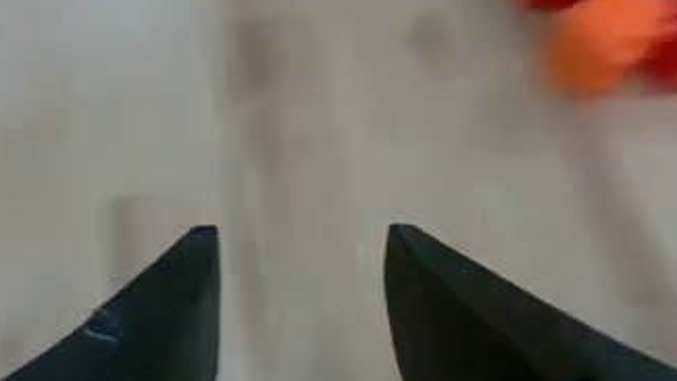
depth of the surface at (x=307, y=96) The depth is 25.0 centimeters.
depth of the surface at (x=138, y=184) The depth is 23.4 centimeters.
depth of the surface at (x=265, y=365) The depth is 21.7 centimeters.
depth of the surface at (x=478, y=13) The depth is 26.8 centimeters.
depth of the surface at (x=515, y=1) The depth is 27.0 centimeters.
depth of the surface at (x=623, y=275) The depth is 23.6 centimeters.
